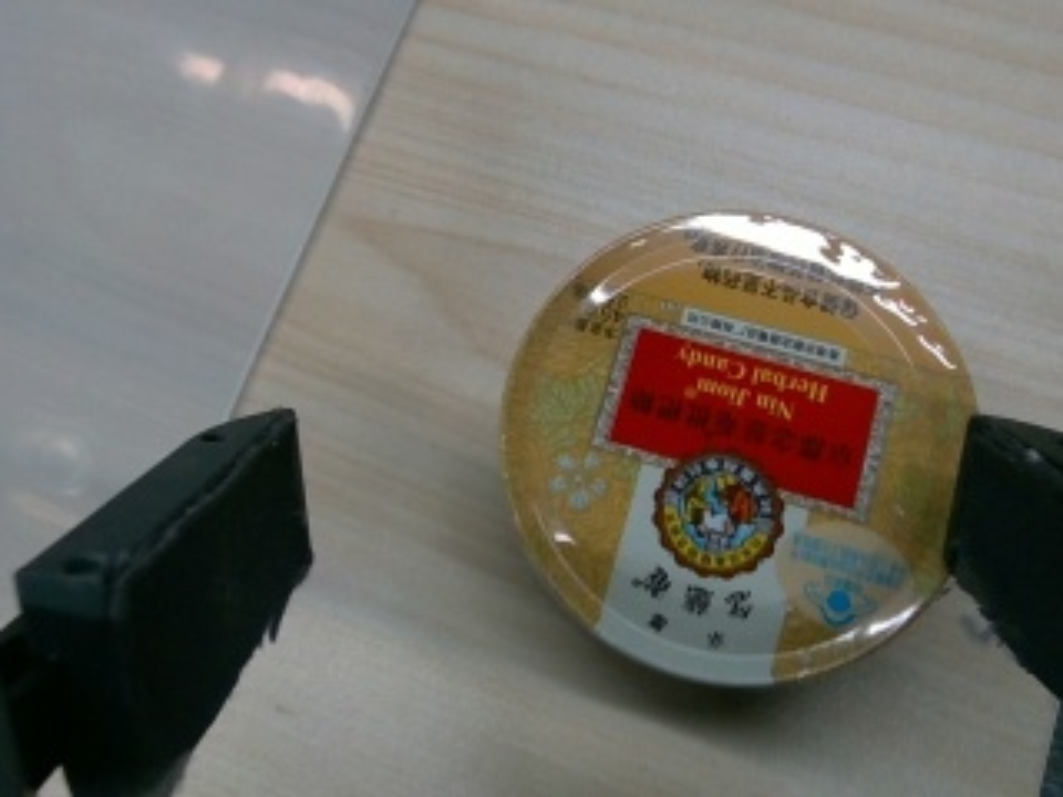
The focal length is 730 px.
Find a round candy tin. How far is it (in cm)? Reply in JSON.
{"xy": [739, 410], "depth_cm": 10.6}
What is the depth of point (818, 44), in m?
0.142
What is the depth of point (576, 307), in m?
0.111
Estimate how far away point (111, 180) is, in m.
0.147
